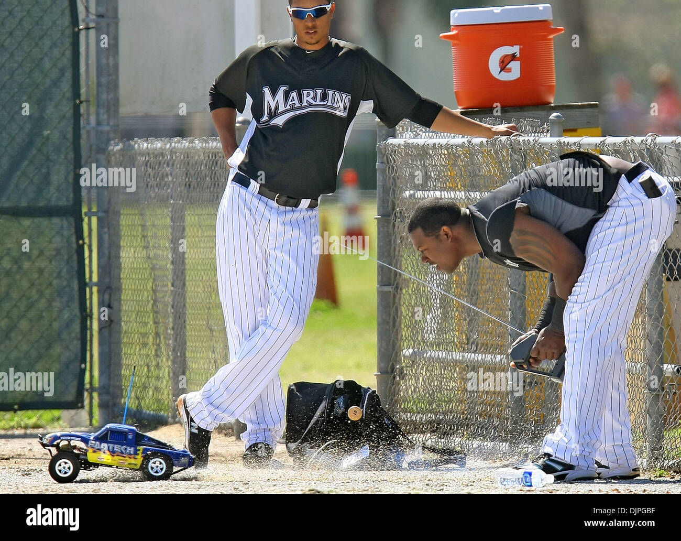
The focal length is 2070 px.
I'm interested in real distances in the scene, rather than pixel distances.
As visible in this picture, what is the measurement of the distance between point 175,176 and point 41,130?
100 centimetres

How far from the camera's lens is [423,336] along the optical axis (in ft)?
38.1

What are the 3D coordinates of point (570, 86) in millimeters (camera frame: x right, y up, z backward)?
(5325, 4269, -47906)

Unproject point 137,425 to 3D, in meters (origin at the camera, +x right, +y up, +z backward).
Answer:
(-1.27, -0.97, -12.95)

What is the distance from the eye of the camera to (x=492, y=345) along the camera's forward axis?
1091 centimetres

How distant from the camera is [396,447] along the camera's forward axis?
10336 mm

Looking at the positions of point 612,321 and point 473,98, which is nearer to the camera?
point 612,321

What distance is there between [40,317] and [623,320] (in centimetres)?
487

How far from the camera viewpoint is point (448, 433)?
11.3 m

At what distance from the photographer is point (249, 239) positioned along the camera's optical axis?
966 cm

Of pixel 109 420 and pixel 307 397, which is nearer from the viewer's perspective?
pixel 307 397

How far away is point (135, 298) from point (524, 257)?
18.1 ft

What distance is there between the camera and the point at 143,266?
13.3 m

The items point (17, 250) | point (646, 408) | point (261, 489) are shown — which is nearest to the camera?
point (261, 489)

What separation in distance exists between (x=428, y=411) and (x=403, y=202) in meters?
1.18

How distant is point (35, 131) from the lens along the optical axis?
12055 millimetres

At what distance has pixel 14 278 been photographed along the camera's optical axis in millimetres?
12031

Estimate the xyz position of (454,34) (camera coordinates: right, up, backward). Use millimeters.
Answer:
(593, 1220, -10711)

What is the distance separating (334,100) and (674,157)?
1.57 m

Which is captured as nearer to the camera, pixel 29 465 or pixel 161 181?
pixel 29 465

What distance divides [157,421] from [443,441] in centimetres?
242

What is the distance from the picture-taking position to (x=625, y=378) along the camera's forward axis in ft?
27.6

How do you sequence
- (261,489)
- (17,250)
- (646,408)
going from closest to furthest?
(261,489) < (646,408) < (17,250)
